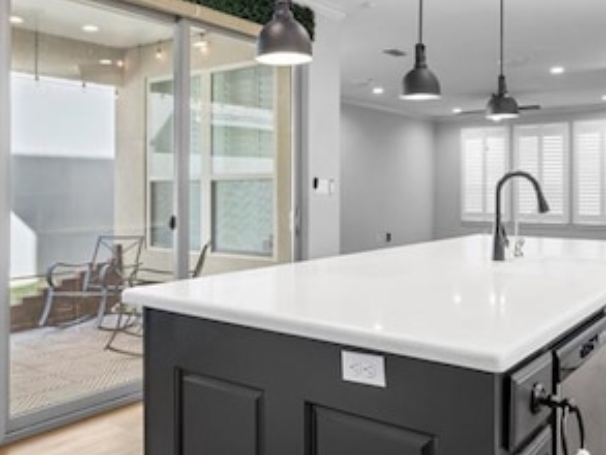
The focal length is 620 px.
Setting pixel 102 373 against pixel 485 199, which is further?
pixel 485 199

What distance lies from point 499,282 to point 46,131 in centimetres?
245

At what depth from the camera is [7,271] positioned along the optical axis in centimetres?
311

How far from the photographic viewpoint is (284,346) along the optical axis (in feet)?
5.27

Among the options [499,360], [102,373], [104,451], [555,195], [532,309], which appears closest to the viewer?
[499,360]

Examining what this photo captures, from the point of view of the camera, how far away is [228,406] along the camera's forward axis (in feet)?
5.68

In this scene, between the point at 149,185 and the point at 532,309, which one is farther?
the point at 149,185

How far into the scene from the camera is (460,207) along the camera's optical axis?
12.1 metres

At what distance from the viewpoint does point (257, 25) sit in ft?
14.7

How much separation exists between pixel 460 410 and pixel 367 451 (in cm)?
27

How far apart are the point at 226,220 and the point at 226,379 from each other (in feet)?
9.19

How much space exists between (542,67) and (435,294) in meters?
6.60

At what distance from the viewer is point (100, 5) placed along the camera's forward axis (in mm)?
3498

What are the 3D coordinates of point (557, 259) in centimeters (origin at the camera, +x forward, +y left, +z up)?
(293, -118, -15)

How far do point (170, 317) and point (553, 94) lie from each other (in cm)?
911

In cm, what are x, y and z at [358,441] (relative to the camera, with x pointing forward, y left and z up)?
(149, -13, -50)

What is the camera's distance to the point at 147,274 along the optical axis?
3.91 m

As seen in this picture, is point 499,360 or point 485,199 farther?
point 485,199

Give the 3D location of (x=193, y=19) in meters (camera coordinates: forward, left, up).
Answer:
(3.99, 0.71, 1.35)

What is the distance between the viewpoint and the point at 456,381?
1335mm

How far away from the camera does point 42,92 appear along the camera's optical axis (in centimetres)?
330

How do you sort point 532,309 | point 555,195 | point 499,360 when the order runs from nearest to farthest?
point 499,360
point 532,309
point 555,195

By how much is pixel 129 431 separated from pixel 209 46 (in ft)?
8.23
